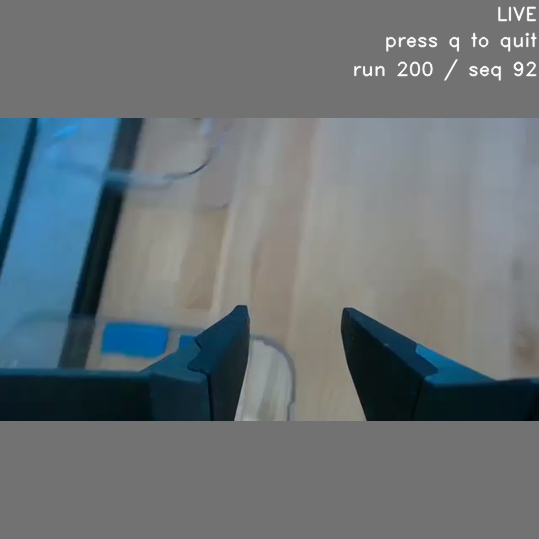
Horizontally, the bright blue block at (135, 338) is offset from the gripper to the left.
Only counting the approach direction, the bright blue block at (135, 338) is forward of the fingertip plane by 6 in.
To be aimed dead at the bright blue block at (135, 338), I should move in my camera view down.
